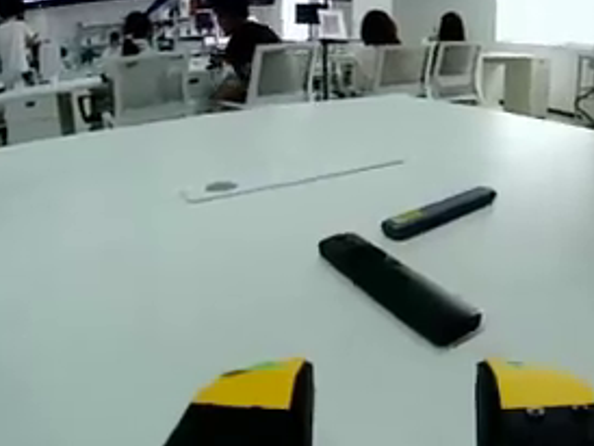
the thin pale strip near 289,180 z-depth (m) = 0.555
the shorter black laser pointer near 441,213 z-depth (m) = 0.402
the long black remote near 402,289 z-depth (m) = 0.289
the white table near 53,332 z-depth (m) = 0.278
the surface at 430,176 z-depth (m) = 0.538
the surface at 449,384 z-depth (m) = 0.218
